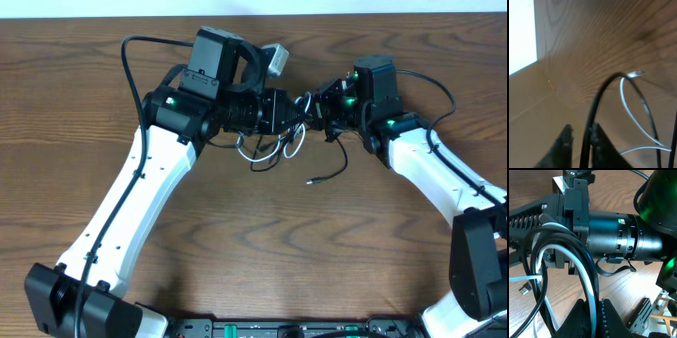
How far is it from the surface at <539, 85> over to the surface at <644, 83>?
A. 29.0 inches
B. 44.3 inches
A
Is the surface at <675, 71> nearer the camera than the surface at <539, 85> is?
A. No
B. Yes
B
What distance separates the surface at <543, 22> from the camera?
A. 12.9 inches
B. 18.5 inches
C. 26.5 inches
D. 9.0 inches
B
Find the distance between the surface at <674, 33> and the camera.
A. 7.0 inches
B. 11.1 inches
A
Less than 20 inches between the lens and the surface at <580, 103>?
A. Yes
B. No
B
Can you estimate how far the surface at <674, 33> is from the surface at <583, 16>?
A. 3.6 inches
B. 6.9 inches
B
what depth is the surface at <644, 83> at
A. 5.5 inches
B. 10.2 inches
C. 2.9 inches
B
